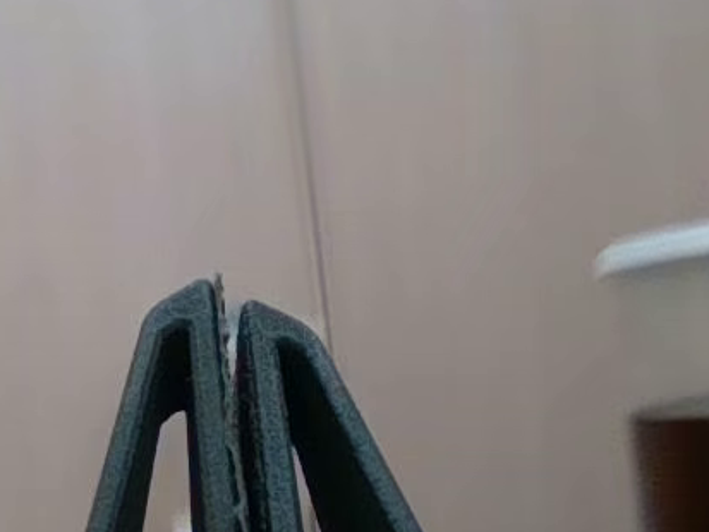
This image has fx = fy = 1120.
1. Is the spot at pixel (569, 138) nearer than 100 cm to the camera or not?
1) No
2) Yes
1
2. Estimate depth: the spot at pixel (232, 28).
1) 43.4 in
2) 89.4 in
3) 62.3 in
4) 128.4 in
3
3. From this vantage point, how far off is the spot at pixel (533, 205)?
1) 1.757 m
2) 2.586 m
1
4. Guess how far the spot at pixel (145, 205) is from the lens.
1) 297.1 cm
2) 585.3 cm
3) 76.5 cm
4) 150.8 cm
4
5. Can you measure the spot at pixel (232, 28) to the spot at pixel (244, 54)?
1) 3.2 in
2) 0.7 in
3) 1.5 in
3
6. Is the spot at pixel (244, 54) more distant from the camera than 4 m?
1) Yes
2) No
2
